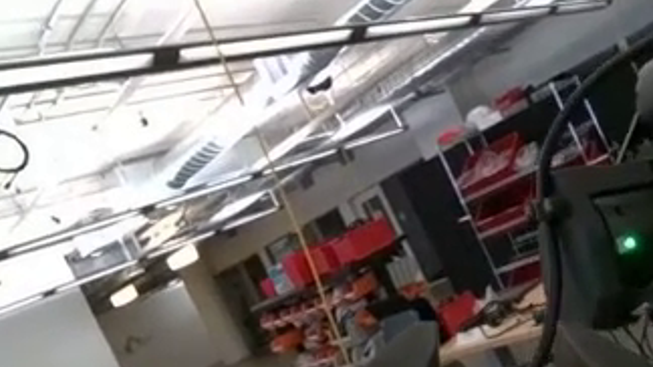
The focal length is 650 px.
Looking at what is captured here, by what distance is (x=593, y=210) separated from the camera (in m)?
0.28

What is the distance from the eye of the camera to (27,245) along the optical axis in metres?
4.94

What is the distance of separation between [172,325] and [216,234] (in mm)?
765

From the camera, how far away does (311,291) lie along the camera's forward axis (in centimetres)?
309.4

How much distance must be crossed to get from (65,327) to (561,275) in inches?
201.19

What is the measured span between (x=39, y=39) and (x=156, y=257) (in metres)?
1.90

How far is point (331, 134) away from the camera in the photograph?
211.65 inches

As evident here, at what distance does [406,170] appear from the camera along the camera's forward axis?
5.36m

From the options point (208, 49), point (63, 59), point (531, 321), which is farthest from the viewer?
point (208, 49)

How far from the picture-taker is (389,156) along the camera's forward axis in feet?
17.62

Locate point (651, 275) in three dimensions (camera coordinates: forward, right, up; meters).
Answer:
(0.275, 0.148, -0.041)

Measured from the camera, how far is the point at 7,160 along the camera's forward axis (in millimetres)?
4572

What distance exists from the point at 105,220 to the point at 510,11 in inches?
133.68

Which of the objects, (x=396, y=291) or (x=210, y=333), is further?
(x=210, y=333)

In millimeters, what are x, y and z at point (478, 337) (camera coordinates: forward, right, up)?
(2340, 565, -573)

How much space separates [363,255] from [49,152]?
292.4 centimetres

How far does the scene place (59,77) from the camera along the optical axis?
8.984 ft

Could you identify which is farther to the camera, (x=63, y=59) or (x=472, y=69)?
(x=472, y=69)

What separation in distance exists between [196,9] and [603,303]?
4213mm

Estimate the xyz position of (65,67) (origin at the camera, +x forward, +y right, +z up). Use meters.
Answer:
(2.752, -0.979, 0.434)

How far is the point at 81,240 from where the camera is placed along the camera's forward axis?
5.10 metres

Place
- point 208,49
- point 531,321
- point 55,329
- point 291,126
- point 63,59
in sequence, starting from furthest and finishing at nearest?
point 291,126, point 55,329, point 208,49, point 63,59, point 531,321
